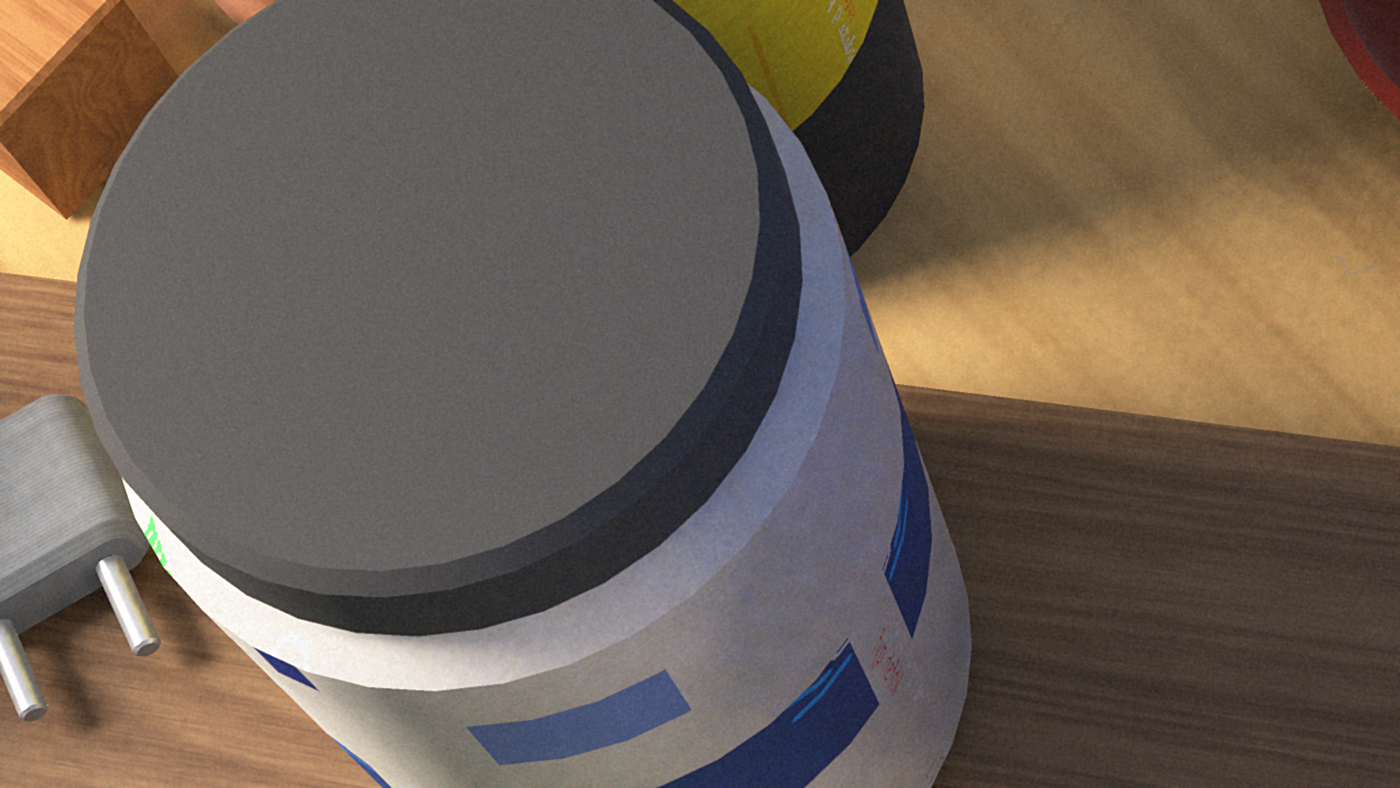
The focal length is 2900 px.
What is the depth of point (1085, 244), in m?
0.431
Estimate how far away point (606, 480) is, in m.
0.284
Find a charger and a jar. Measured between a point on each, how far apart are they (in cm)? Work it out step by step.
Charger: pixel (62, 535), depth ≈ 42.8 cm
Jar: pixel (522, 404), depth ≈ 29.0 cm
Gap across the image ≈ 7.9 cm
Depth gap = 42.8 - 29.0 = 13.8 cm
Total distance = sqrt(gap across the image^2 + depth gap^2) = sqrt(7.9^2 + 13.8^2) = 15.9 cm
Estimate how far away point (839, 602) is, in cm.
33.0
